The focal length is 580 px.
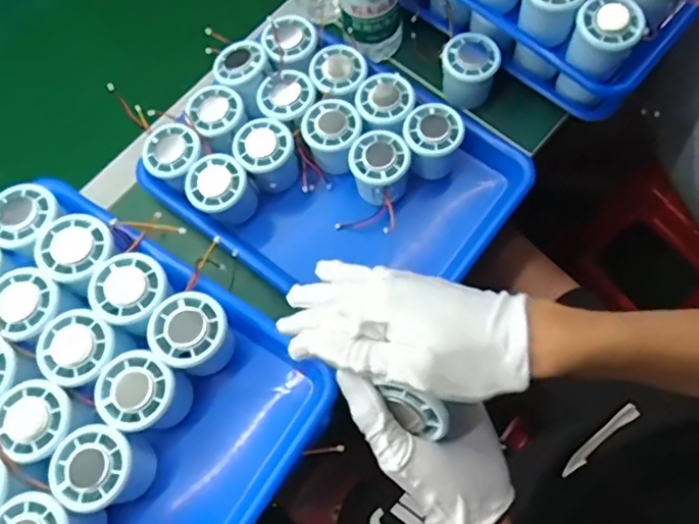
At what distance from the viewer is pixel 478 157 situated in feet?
1.904

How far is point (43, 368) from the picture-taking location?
440 millimetres

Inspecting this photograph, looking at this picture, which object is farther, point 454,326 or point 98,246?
point 98,246

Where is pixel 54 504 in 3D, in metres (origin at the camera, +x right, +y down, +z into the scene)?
(-0.202, 0.166, 0.406)

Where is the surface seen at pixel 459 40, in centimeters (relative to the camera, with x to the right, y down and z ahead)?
(11.1, -22.3, 57.4)

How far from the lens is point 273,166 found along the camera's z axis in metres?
0.547

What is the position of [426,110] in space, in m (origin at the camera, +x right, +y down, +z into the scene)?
(0.073, -0.145, 0.547)

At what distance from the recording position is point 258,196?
59.8 cm

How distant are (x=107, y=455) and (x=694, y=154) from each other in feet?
2.582

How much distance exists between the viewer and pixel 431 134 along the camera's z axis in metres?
0.543

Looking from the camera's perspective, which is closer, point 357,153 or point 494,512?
point 494,512

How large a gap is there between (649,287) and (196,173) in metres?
0.903

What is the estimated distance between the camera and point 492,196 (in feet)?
1.853

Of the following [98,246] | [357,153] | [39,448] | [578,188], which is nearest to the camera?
[39,448]

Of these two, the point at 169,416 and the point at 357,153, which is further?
the point at 357,153

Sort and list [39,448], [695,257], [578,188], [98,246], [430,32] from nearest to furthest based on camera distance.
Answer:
[39,448], [98,246], [430,32], [695,257], [578,188]

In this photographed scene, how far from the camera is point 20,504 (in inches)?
16.07

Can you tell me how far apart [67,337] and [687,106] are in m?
0.801

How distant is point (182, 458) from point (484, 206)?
13.97 inches

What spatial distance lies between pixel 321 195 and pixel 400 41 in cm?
19.8

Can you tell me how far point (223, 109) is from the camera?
0.567 metres

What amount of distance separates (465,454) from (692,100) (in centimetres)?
67.2

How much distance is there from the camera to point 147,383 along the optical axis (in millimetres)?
429
